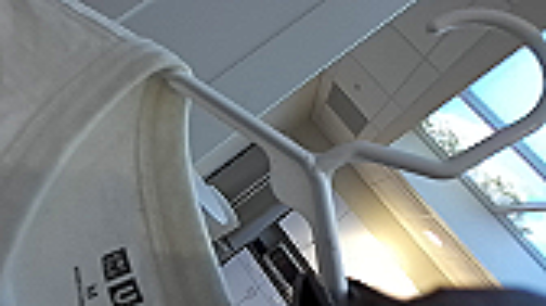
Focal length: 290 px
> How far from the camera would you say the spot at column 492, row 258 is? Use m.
About 3.25 m.
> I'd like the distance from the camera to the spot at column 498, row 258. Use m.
About 3.25 m.
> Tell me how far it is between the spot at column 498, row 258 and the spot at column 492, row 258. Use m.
About 0.07 m.
